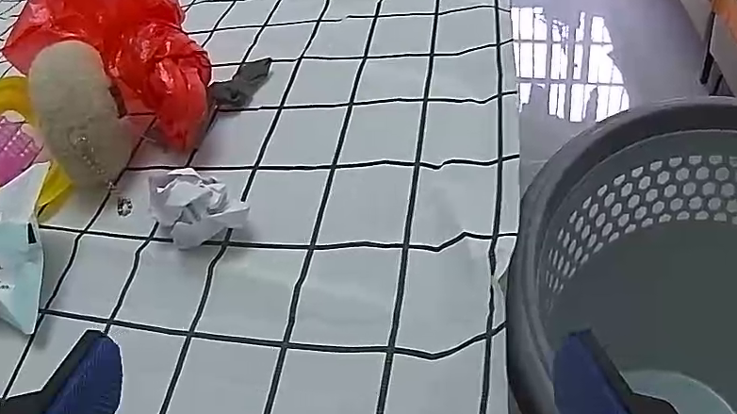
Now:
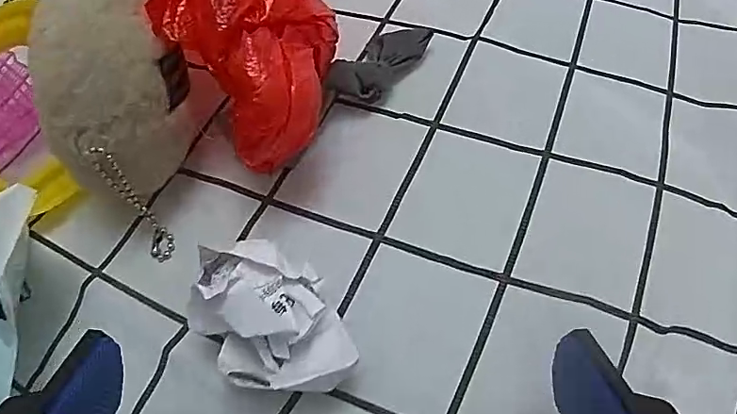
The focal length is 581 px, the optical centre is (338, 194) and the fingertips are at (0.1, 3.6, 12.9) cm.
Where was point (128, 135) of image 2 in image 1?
[98, 130]
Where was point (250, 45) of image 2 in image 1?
[161, 67]
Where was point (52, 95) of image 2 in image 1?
[50, 111]
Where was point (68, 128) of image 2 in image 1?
[62, 129]
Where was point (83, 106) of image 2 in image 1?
[69, 115]
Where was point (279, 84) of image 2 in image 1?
[180, 86]
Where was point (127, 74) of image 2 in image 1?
[93, 94]
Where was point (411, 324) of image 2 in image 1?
[282, 201]
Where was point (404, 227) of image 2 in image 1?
[269, 159]
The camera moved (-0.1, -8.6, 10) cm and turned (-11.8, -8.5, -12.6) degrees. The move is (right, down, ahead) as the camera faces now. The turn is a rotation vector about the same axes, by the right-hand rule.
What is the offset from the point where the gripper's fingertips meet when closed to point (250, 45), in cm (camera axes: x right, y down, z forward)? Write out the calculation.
Match in image 1: (161, 67)
Lens distortion: too large to triangulate
Depth ≈ 15.0 cm
Right of the camera ≈ -2.3 cm
Down from the camera ≈ -4.0 cm
From the fingertips = (right, down, depth) - fingertips = (-2.3, -4.0, 15.0) - (0.1, 3.6, 12.9) = (-2.4, -7.6, 2.1) cm
Between the fingers? no
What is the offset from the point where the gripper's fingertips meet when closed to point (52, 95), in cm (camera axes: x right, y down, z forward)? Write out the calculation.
Match in image 1: (50, 111)
Lens distortion: too large to triangulate
Depth ≈ 14.6 cm
Right of the camera ≈ -8.0 cm
Down from the camera ≈ -2.7 cm
From the fingertips = (right, down, depth) - fingertips = (-8.0, -2.7, 14.6) - (0.1, 3.6, 12.9) = (-8.1, -6.3, 1.7) cm
Between the fingers? no
